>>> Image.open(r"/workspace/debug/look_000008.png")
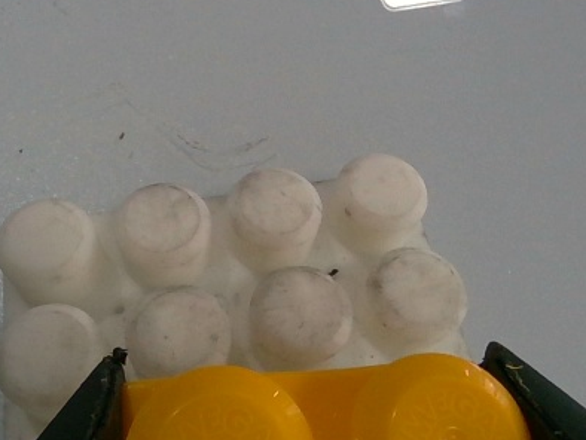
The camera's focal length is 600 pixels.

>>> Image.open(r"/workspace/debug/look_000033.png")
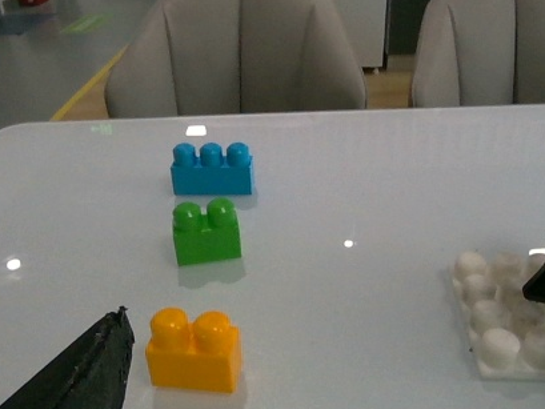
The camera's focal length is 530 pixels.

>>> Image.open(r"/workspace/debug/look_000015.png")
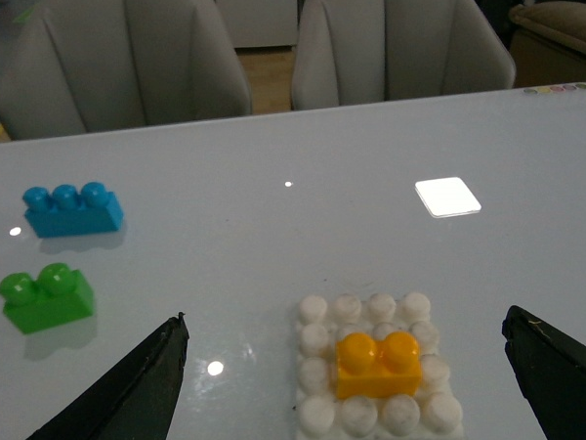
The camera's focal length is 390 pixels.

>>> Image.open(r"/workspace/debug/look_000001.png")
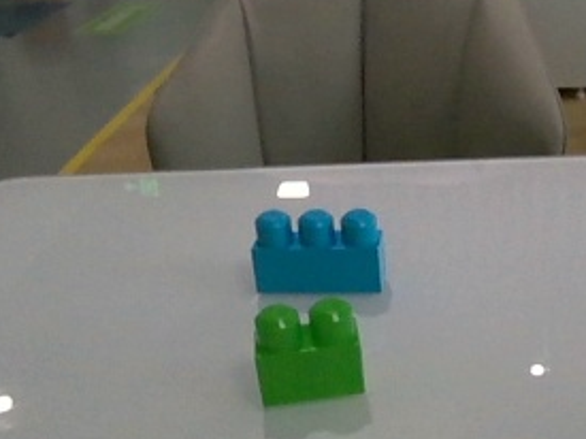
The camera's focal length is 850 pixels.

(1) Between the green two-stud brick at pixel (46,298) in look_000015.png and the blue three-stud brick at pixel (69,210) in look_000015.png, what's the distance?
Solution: Roughly 128 mm
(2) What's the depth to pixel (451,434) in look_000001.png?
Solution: Roughly 489 mm
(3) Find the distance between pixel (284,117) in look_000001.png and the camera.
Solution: Roughly 1084 mm
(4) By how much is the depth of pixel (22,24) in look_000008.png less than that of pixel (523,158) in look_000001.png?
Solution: 649 mm
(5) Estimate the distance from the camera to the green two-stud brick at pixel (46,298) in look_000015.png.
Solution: Roughly 357 mm
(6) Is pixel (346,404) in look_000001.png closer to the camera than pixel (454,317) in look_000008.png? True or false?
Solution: False
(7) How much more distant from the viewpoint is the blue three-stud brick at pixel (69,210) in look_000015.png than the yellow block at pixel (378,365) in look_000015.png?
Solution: Roughly 164 mm
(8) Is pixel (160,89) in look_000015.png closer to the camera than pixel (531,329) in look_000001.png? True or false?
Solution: False
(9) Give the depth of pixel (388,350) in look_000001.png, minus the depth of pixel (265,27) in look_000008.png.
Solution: 335 mm
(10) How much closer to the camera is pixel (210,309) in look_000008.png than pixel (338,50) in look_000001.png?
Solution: 923 mm
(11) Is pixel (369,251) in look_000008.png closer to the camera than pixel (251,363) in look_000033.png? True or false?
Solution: True
